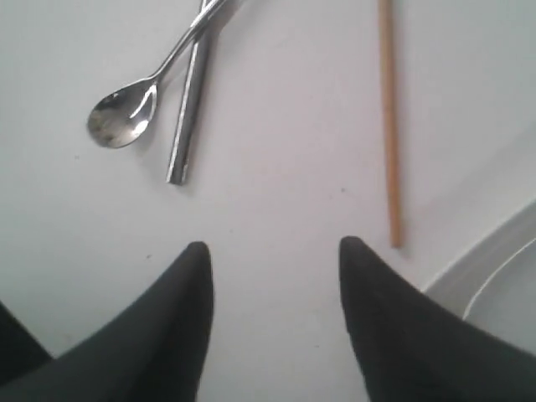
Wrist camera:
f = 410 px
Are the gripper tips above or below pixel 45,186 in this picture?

below

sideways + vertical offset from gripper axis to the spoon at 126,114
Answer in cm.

left by 8.1 cm / up by 2.4 cm

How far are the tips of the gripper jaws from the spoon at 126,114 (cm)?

16.8 cm

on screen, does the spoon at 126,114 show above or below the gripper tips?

above

